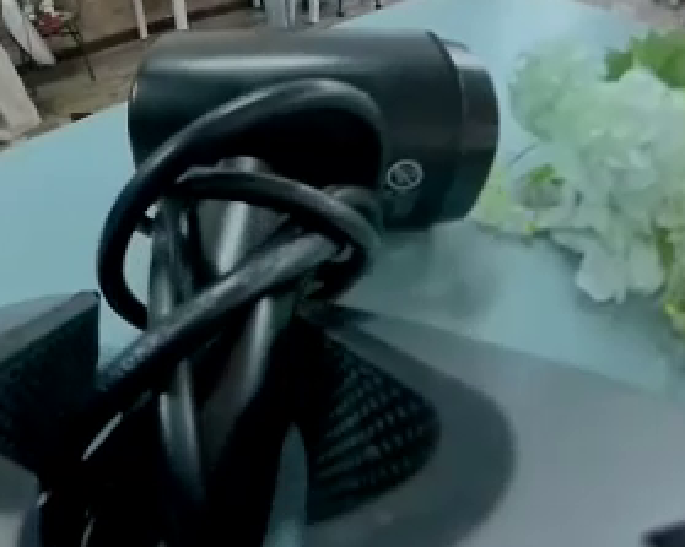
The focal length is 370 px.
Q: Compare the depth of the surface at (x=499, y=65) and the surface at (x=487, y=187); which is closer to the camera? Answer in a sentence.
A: Pretty sure it's the surface at (x=487, y=187).
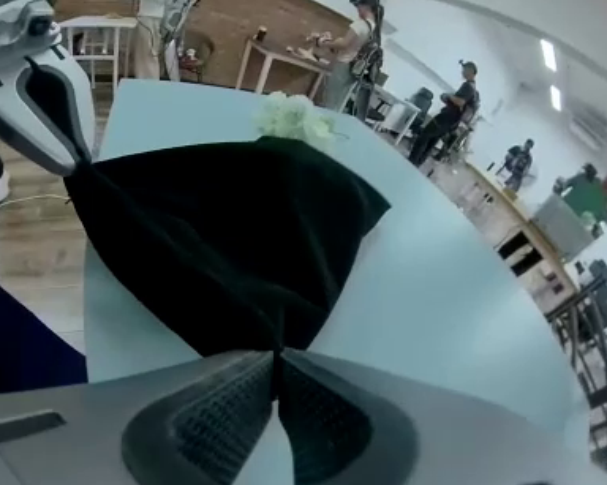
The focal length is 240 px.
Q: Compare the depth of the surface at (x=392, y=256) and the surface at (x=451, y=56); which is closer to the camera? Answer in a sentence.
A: Pretty sure it's the surface at (x=392, y=256).
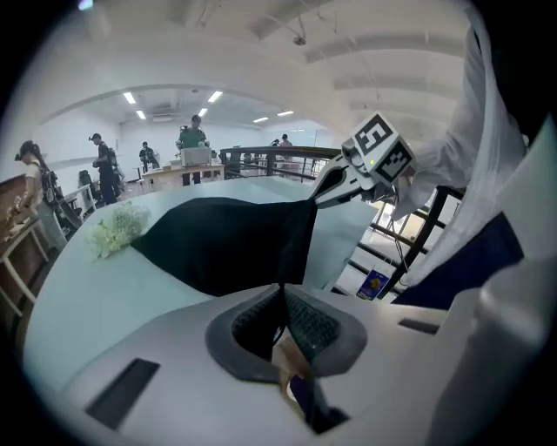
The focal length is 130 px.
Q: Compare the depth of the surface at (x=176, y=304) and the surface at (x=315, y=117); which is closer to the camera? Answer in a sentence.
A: Pretty sure it's the surface at (x=176, y=304).
